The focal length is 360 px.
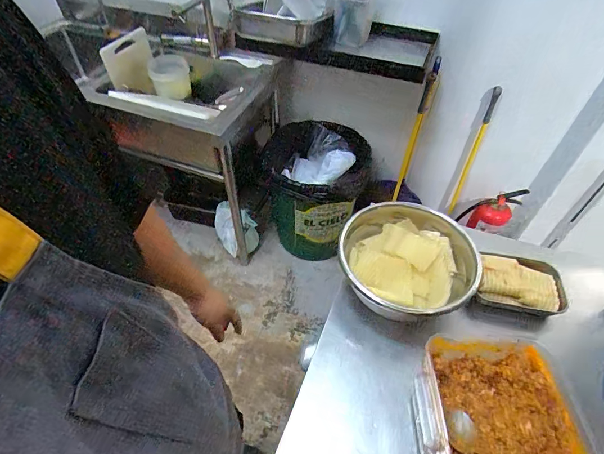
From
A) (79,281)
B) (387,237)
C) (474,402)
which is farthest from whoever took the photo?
(387,237)

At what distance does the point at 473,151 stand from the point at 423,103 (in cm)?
41.7

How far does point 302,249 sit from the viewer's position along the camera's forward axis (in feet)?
5.599

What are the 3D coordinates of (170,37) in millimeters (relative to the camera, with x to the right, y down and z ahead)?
(-506, -725, 1378)

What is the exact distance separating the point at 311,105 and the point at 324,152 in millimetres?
228

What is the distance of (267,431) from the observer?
121.7cm

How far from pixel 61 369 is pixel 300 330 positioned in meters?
1.317

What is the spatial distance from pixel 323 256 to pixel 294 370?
529 millimetres

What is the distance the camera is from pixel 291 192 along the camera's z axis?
1.371 m

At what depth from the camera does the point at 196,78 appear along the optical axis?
1.416 metres

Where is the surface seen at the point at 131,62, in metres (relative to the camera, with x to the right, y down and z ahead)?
(-0.685, -0.662, 1.448)

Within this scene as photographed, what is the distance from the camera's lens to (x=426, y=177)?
1700mm

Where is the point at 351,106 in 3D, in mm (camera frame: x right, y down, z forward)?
(191, -466, 1397)

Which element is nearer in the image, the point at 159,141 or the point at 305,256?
the point at 159,141

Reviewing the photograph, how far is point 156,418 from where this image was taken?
0.840 ft

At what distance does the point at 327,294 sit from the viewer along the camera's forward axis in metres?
1.536

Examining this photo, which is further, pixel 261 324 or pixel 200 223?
pixel 200 223

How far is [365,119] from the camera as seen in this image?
55.55 inches

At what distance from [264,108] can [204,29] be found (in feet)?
1.153

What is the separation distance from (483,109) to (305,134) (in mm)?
685

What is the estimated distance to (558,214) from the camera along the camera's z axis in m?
1.450

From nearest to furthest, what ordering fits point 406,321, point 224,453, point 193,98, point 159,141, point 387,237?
point 224,453
point 406,321
point 387,237
point 159,141
point 193,98

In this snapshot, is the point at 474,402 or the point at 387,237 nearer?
the point at 474,402
